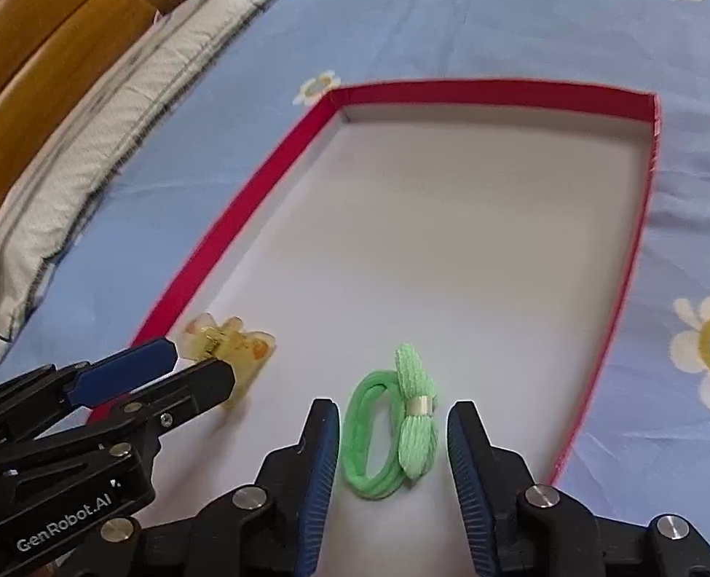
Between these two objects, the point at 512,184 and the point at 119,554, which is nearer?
the point at 119,554

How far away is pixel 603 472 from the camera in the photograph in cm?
12.0

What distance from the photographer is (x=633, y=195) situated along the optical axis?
16.6 cm

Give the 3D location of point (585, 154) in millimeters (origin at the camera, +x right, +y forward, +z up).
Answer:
(111, 191, 66)

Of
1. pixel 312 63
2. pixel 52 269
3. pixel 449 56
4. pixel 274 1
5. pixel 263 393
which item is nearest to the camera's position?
pixel 263 393

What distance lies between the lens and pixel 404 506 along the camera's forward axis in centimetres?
14.5

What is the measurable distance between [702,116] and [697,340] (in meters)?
0.13

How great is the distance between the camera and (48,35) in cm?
65.8

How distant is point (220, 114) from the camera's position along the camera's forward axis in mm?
420

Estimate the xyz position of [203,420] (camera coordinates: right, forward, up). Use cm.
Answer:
(-7.7, 21.0, -6.5)

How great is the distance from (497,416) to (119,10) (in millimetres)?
1068

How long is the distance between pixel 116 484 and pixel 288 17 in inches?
22.90

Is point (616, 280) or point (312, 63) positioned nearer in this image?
point (616, 280)

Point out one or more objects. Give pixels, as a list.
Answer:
- wooden headboard (11,38)
- green hair tie (391,430)

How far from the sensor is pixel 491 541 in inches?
2.77

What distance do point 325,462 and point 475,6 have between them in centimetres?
36.8

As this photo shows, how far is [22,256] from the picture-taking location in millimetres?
426

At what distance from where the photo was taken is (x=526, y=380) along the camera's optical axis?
0.15 m
